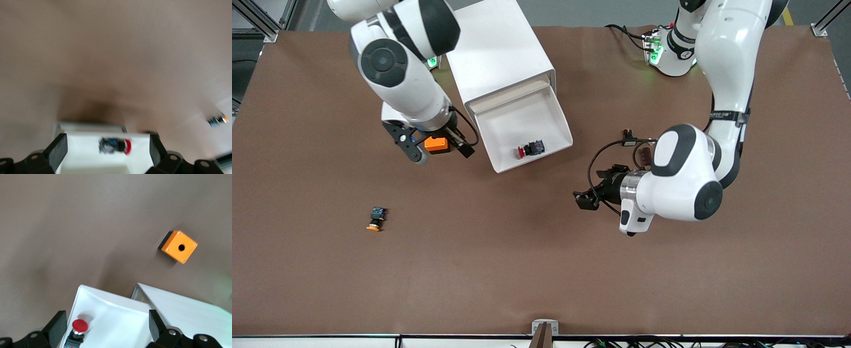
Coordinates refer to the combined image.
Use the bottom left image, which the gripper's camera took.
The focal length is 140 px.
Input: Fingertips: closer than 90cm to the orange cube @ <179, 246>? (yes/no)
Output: Yes
